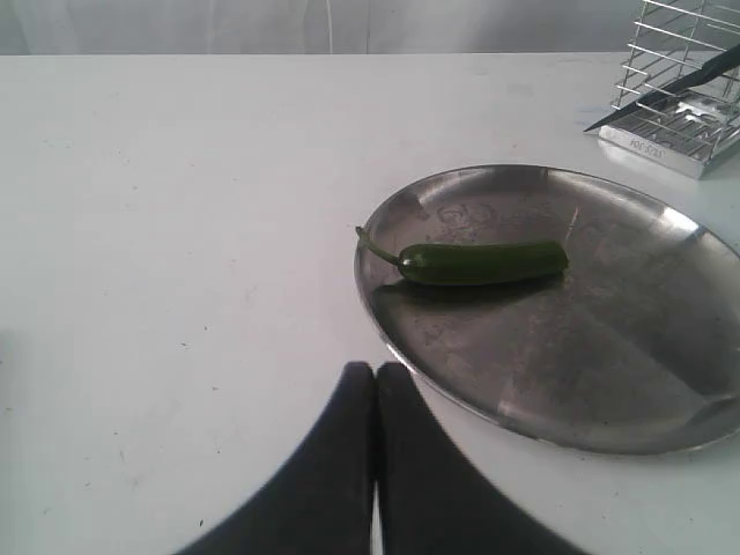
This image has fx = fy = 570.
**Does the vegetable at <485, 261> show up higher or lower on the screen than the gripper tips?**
The vegetable at <485, 261> is higher in the picture.

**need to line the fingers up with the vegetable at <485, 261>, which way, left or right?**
Right, as far as I can tell.

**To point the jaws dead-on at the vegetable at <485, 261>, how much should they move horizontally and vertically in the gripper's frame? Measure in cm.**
Go 7.2cm right and 5.9cm down.

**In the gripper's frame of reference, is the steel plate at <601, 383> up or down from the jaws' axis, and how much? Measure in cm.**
Shift 10.4cm down.

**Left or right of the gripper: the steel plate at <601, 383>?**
Right, as far as I can tell.

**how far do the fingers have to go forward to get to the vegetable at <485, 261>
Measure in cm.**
That'd be 23.2cm.

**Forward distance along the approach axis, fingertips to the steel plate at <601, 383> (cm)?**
16.6cm from the fingertips.

